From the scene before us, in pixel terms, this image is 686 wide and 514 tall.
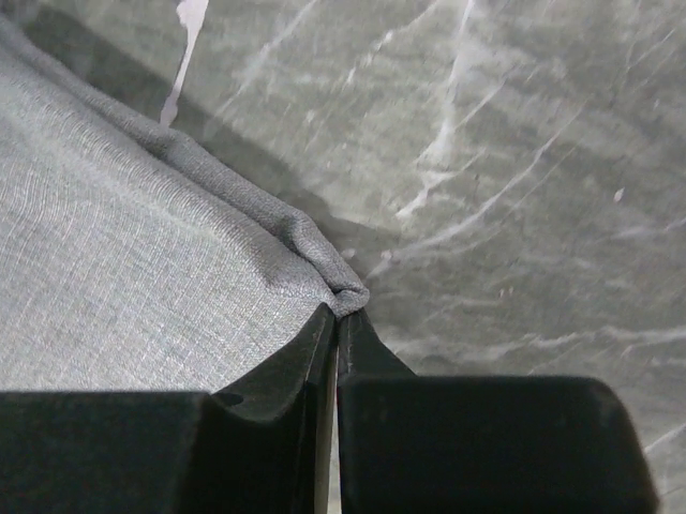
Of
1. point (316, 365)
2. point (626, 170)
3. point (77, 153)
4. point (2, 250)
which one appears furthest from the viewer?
point (2, 250)

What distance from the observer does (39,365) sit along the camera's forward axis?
19.7 cm

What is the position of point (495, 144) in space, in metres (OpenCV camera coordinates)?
(0.048, -0.035, 0.143)

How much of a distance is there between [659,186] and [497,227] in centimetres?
4.8

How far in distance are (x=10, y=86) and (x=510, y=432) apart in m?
0.194

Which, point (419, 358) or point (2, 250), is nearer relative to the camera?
point (419, 358)

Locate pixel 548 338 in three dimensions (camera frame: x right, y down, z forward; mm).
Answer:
(69, 27, 153)

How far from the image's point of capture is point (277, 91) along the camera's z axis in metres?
0.156

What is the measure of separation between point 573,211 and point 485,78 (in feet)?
0.163

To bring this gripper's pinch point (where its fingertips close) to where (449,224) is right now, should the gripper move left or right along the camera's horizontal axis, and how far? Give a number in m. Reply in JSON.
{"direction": "right", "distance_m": 0.035}

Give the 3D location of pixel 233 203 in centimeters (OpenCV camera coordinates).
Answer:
(-3.8, -1.8, 16.2)

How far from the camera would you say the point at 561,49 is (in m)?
0.133

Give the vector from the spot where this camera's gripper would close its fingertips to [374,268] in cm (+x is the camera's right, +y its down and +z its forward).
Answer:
(1.1, -1.4, 1.2)

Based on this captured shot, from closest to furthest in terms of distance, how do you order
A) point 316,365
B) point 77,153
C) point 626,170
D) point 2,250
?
point 316,365 → point 626,170 → point 77,153 → point 2,250

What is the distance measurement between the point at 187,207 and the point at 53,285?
7.3cm

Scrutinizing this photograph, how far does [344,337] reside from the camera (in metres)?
0.110

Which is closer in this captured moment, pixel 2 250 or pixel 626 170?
pixel 626 170

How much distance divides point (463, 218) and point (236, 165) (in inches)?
3.17

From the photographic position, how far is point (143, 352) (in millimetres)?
182

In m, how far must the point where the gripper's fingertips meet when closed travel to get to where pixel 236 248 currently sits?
0.041

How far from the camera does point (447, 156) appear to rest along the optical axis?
14.8cm

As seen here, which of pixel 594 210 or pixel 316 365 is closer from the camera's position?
pixel 316 365

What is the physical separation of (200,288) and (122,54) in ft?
0.286

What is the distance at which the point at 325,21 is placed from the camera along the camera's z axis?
0.147m

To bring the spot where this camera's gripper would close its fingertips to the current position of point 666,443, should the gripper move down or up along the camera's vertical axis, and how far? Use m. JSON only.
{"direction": "down", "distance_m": 0.045}

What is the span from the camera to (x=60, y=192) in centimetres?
17.2

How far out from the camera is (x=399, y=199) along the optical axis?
6.07 inches
